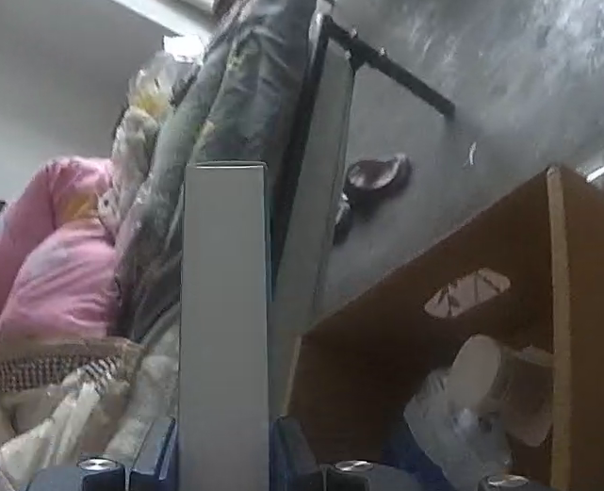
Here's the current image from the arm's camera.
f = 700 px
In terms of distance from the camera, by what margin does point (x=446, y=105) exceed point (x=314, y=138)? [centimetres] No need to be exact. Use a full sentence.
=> From the viewpoint, point (x=446, y=105) is farther than point (x=314, y=138) by approximately 25 cm.
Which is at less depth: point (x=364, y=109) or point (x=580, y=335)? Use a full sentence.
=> Depth-wise, of point (x=364, y=109) and point (x=580, y=335), the nearer is point (x=580, y=335).
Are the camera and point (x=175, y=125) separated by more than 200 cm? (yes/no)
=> no
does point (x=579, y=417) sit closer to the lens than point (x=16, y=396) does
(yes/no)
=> yes
